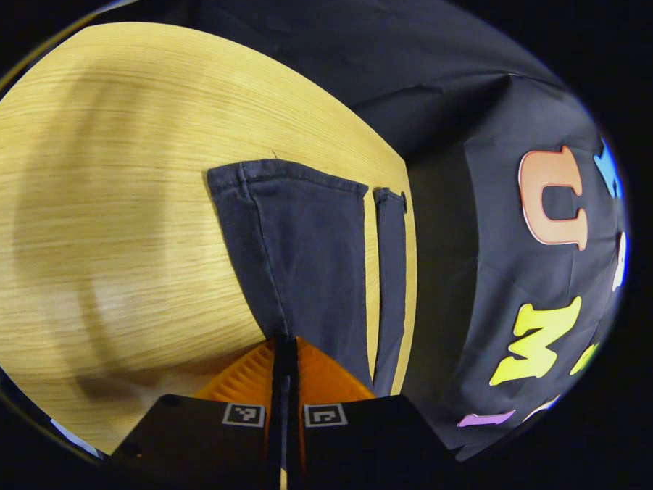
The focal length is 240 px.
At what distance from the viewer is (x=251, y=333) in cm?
12.4

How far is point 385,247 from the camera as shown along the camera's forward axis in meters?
0.317

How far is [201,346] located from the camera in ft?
0.306

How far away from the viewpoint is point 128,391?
2.14 inches

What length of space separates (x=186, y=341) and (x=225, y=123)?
0.133 m

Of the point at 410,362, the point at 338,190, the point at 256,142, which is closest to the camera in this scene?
the point at 256,142

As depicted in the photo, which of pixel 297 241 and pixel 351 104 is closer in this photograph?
pixel 297 241

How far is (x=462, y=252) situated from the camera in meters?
0.579

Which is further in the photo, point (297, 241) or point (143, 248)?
point (297, 241)

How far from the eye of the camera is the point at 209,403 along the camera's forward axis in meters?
0.055

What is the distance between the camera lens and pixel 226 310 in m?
0.109

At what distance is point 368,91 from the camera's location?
54.1cm

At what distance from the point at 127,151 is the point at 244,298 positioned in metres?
0.105

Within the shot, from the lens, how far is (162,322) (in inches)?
3.07

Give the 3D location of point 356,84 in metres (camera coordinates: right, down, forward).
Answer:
(0.108, -0.513, 0.515)

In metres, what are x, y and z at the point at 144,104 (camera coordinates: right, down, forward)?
(-0.079, -0.076, 0.063)

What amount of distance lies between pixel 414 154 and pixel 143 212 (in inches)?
28.24

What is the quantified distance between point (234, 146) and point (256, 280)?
0.288 ft

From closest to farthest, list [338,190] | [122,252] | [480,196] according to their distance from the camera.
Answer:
[122,252]
[338,190]
[480,196]

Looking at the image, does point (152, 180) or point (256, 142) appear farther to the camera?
point (256, 142)

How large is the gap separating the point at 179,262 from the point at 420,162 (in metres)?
0.698

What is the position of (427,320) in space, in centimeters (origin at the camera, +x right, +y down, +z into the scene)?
(32.5, 26.1, 65.0)

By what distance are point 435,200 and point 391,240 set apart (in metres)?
0.369
